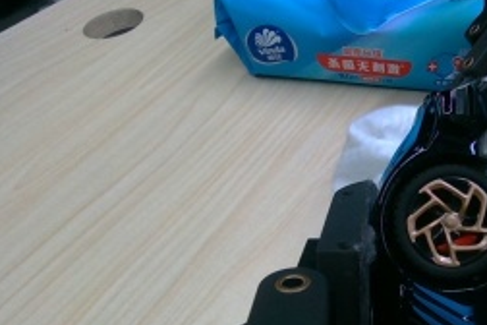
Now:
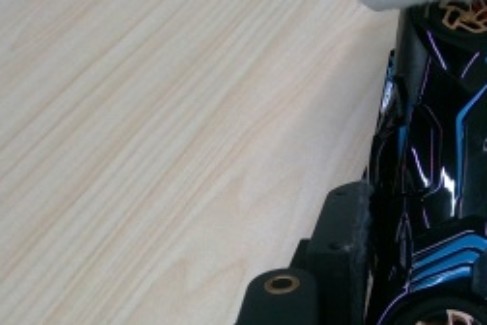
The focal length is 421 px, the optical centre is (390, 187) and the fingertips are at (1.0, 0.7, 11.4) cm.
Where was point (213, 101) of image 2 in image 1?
[195, 246]
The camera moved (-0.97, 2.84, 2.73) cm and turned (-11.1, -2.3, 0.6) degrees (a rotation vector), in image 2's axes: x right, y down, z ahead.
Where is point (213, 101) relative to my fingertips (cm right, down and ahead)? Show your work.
Match in image 1: (195, 246)
Lens distortion: small
Without the rotation = (195, 246) rotated by (11.1, 2.3, -0.6) degrees = (217, 166)
Disparity in y = 166 - 101 = 65 px
Pixels from centre = 166 - 187 = -21 px
Depth = (focal length * move down - pixels from centre * move ahead) / disparity = (421 * 2.84 - (-21) * 2.73) / 65 = (1195.64 - (-57.33)) / 65 = 1252.97 / 65 = 19.3 cm
Right of the camera = (x - centre x) * depth / focal length = (213 - 390) * 19.3 / 421 = -8.1 cm
Down from the camera = (y - centre y) * depth / focal length = (101 - 187) * 19.3 / 421 = -3.9 cm
Offset = (right, down, depth) - fingertips = (-8.1, -3.9, 19.3) - (1.0, 0.7, 11.4) = (-9.1, -4.6, 7.9) cm
Would the fingertips close on that exact spot? no
